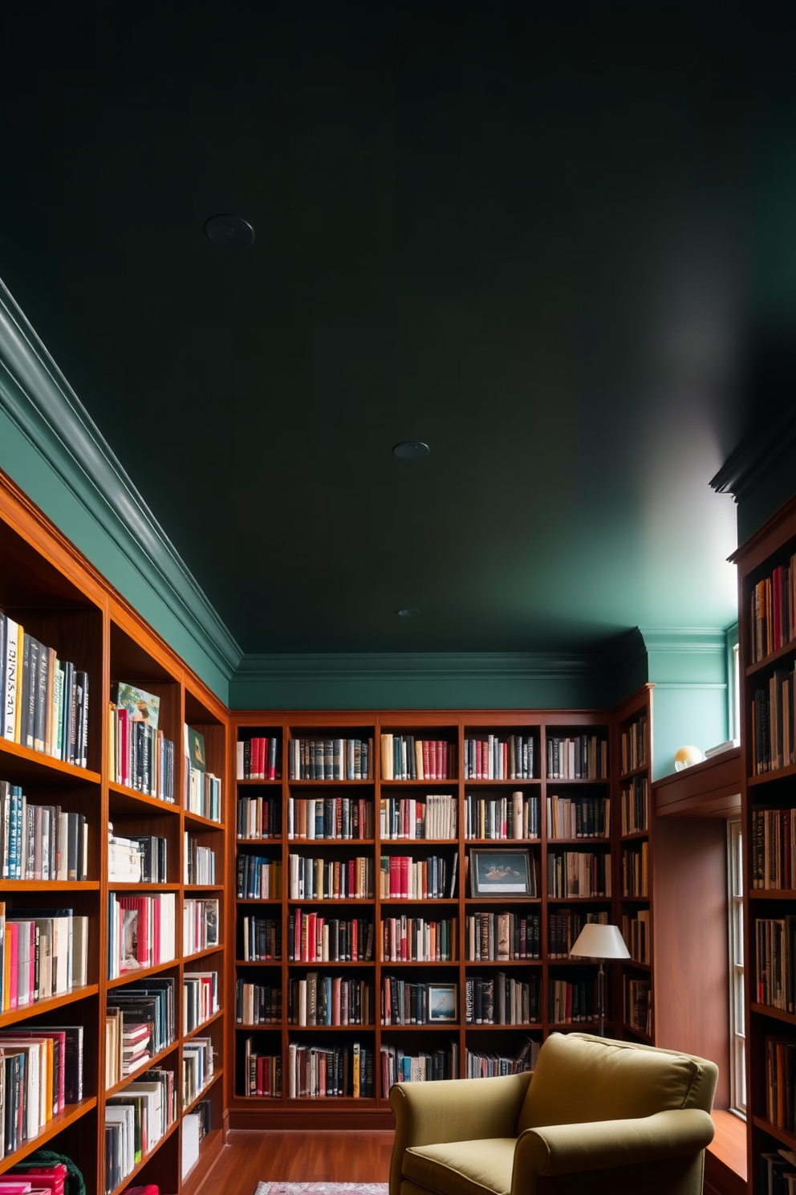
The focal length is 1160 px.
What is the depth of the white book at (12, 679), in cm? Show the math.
Opposite edges: (12, 620), (5, 738)
Physical size ≈ 30.8 cm
Apparent size = √((12 − 5)² + (738 − 620)²) = 118 px
Depth = focal length × physical size / apparent size = 1160 × 30.8 / 118 = 302.8 cm
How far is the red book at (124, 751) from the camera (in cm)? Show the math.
Opposite edges: (124, 707), (123, 784)
Physical size ≈ 28.7 cm
Apparent size = √((124 − 123)² + (784 − 707)²) = 77 px
Depth = focal length × physical size / apparent size = 1160 × 28.7 / 77 = 432.4 cm
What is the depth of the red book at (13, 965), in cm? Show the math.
Opposite edges: (12, 922), (12, 1009)
Physical size ≈ 23.0 cm
Apparent size = 1009 − 922 = 87 px
Depth = focal length × physical size / apparent size = 1160 × 23.0 / 87 = 306.7 cm
